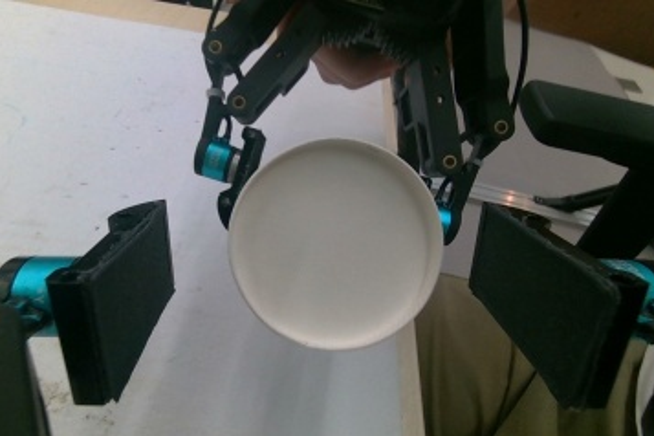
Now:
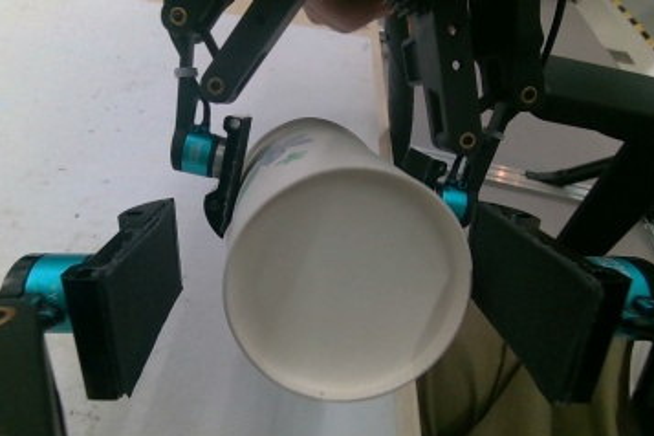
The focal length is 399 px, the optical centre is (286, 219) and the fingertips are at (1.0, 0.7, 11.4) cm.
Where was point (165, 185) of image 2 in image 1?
[181, 201]
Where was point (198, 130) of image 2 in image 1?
[220, 141]
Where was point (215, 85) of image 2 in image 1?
[238, 101]
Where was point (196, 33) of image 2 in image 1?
[228, 63]
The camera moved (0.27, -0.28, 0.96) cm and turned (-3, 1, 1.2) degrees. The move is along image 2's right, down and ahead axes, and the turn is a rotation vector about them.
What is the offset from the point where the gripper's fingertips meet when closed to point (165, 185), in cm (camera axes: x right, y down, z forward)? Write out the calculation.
In image 1: (181, 201)
Lens distortion: small
With the camera's turn undone = (181, 201) rotated by (3, -1, -1.2) degrees = (173, 182)
Parallax in x = 173 - 165 = 8 px, too small to triangulate
Estimated depth ≈ 27.5 cm
Right of the camera = (x - centre x) * depth / focal length = (165 - 286) * 27.5 / 399 = -8.3 cm
Down from the camera = (y - centre y) * depth / focal length = (185 - 219) * 27.5 / 399 = -2.3 cm
From the fingertips = (right, down, depth) - fingertips = (-8.3, -2.3, 27.5) - (1.0, 0.7, 11.4) = (-9.3, -3.0, 16.1) cm
Between the fingers? no
